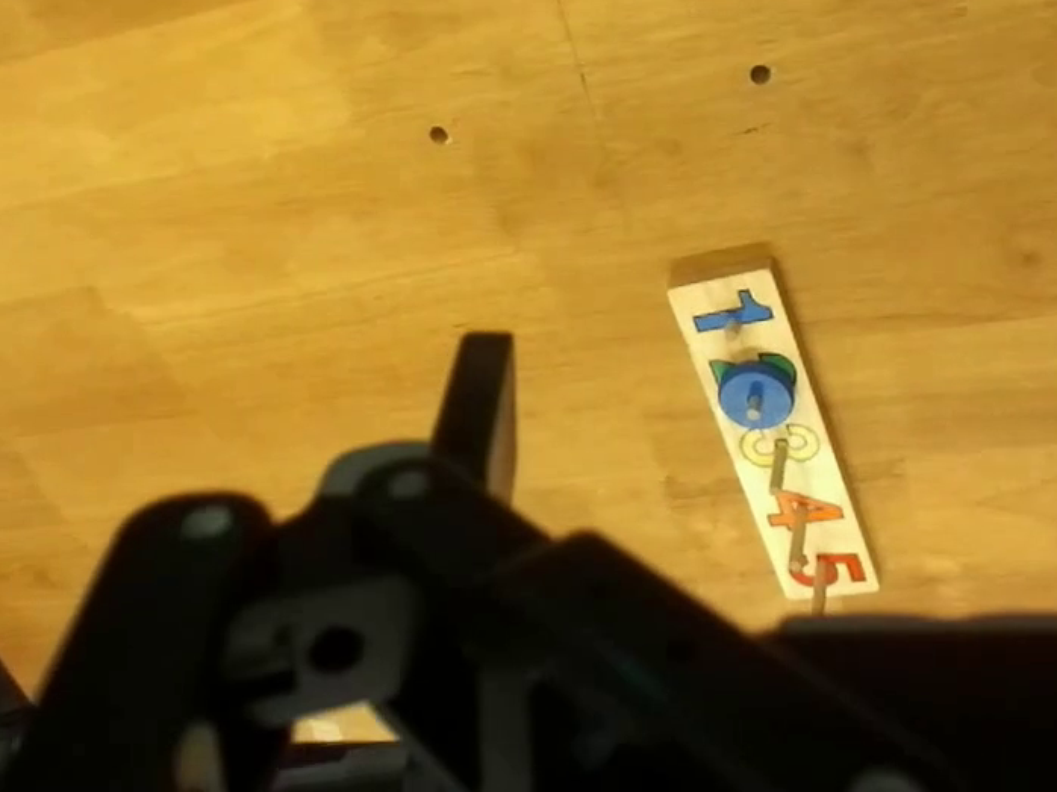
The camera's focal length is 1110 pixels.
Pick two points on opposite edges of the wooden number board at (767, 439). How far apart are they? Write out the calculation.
True size ≈ 5.6 cm
Edges: (727, 454), (825, 419)
Size in the image = √((825 − 727)² + (454 − 419)²) = 104 px
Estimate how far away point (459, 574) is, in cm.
9.9
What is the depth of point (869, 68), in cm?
47.5
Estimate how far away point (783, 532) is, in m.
0.60
